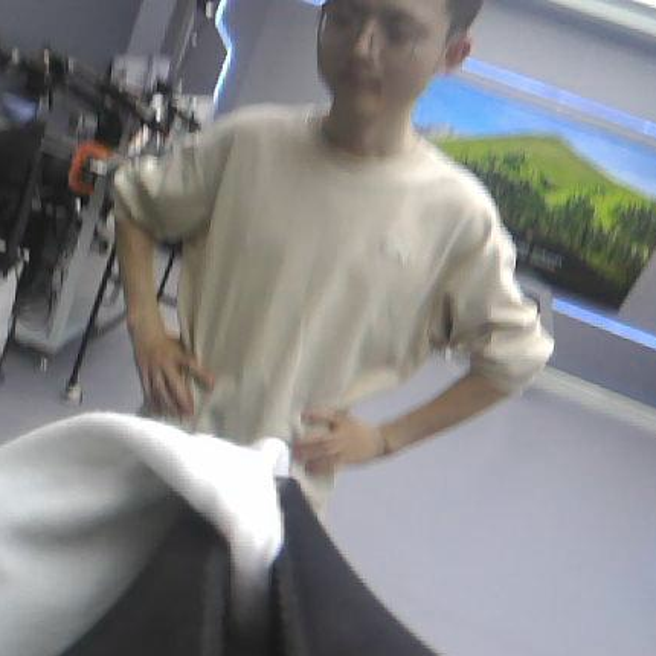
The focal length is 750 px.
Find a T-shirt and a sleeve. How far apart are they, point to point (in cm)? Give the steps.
T-shirt: at (336, 266), depth ≈ 100.9 cm
Sleeve: at (485, 319), depth ≈ 103.4 cm
Offset across the image ≈ 21.9 cm
Depth offset = 103.4 - 100.9 = 2.5 cm
Total distance = sqrt(offset across the image^2 + depth offset^2) = sqrt(21.9^2 + 2.5^2) = 22.0 cm
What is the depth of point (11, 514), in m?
0.104
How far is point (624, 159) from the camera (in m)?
4.565
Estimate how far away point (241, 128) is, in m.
1.064
